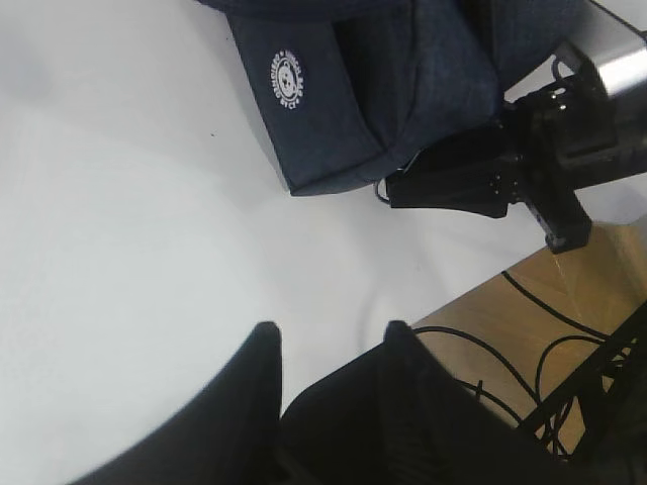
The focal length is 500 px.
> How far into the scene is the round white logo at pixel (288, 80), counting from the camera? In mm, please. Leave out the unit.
286
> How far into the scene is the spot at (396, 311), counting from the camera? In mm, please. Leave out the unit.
371
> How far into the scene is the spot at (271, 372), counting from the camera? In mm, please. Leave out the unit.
96
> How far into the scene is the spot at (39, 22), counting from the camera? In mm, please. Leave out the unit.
303
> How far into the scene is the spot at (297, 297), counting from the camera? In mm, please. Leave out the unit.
346
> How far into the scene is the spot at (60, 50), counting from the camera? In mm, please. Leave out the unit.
306
